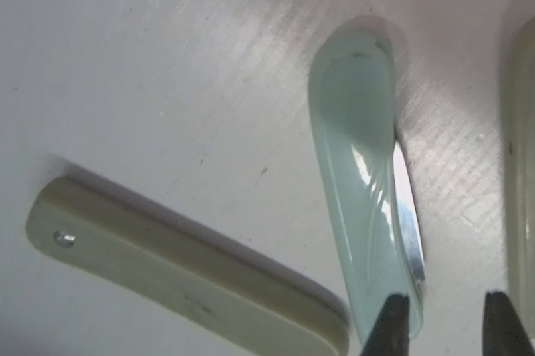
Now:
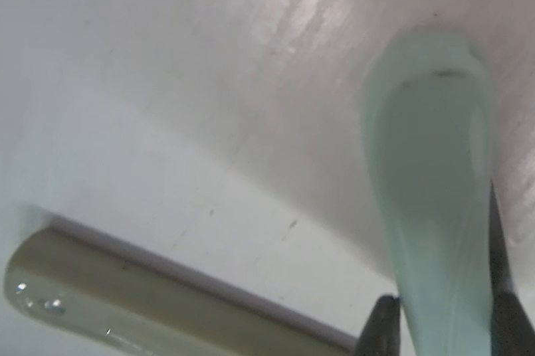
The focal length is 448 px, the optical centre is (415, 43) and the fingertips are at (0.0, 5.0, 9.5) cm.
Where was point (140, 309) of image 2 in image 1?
[137, 240]
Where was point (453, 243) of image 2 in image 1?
[368, 181]
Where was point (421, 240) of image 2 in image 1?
[345, 179]
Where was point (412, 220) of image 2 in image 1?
[339, 163]
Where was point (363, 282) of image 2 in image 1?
[315, 223]
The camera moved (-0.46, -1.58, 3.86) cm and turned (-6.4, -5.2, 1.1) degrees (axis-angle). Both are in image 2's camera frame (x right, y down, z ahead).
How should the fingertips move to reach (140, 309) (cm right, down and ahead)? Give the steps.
Match in image 1: (137, 240)
Lens distortion: small
With the camera's turn undone = (137, 240) rotated by (6.4, 5.2, -1.1) degrees = (203, 179)
Disparity in y = 179 − 309 = -130 px
Pixels from centre = 179 − 43 = 136 px
Depth = (focal length × move down − pixels from centre × move ahead) / disparity = (448 × (-1.58) − 136 × 3.86) / (-130) = (-707.84 − 524.96) / (-130) = -1232.8 / (-130) = 9.5 cm
Right of the camera ≈ -5.9 cm
Down from the camera ≈ 5.3 cm
Offset = (right, down, depth) − fingertips = (-5.9, 5.3, 9.5) − (0.0, 5.0, 9.5) = (-5.9, 0.3, 0.0) cm
Is that point where the fingertips would close? no
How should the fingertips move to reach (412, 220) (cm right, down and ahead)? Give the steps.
Match in image 1: (339, 163)
Lens distortion: small
With the camera's turn undone = (339, 163) rotated by (6.4, 5.2, -1.1) degrees = (383, 111)
Disparity in y = 111 − 220 = -109 px
Pixels from centre = 111 − 43 = 68 px
Depth = (focal length × move down − pixels from centre × move ahead) / disparity = (448 × (-1.58) − 68 × 3.86) / (-109) = (-707.84 − 262.48) / (-109) = -970.32 / (-109) = 8.9 cm
Right of the camera ≈ -0.1 cm
Down from the camera ≈ 3.3 cm
Offset = (right, down, depth) − fingertips = (-0.1, 3.3, 8.9) − (0.0, 5.0, 9.5) = (-0.1, -1.7, -0.6) cm
Is that point where the fingertips would close? no
